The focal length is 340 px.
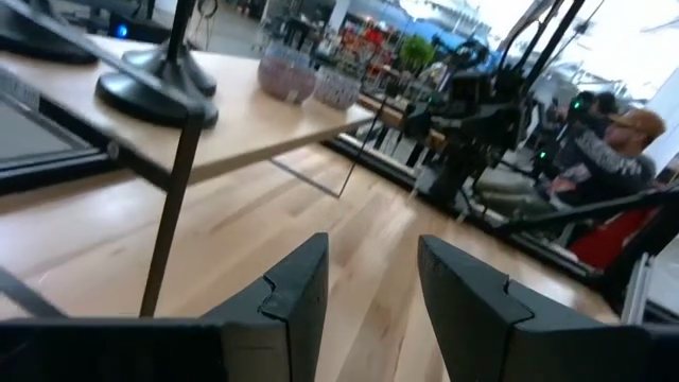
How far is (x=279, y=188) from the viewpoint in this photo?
1.507ft

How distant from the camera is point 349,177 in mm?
590

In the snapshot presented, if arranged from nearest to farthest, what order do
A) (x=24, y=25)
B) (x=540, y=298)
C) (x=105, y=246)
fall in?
(x=540, y=298), (x=24, y=25), (x=105, y=246)

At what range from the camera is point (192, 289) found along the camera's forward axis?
0.269m

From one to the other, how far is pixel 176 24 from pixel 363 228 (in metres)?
0.309

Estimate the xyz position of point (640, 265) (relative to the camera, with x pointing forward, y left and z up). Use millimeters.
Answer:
(629, -553, -133)

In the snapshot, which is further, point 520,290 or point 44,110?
point 44,110

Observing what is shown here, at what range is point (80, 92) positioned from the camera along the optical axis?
18.3 cm

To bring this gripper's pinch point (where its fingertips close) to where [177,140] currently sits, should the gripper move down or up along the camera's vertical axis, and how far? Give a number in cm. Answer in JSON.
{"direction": "up", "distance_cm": 4.7}

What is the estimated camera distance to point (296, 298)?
6.5cm

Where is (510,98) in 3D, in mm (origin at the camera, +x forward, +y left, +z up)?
(510, -252, 143)

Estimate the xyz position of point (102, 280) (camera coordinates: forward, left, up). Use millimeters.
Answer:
(243, 171, -62)

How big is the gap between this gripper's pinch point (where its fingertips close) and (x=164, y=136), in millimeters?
135

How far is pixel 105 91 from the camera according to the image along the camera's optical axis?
0.600ft

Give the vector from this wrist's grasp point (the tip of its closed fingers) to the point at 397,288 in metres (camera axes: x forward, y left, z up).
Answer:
(0.271, -0.051, -0.085)

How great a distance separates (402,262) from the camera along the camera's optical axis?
0.430 m

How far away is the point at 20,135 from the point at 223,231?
0.214 metres

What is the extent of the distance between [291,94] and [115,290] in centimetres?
23.0

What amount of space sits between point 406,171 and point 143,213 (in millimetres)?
522

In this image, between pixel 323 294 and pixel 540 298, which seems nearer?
pixel 540 298

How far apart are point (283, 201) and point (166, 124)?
25.7cm

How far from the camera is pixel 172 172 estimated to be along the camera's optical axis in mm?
161

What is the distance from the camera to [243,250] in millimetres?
329

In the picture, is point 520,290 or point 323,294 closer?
point 520,290

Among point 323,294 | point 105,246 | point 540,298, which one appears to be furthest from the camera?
point 105,246

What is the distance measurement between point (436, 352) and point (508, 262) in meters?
0.306

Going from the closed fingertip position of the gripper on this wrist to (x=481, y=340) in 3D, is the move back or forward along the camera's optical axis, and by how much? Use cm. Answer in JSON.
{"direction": "back", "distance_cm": 4.2}
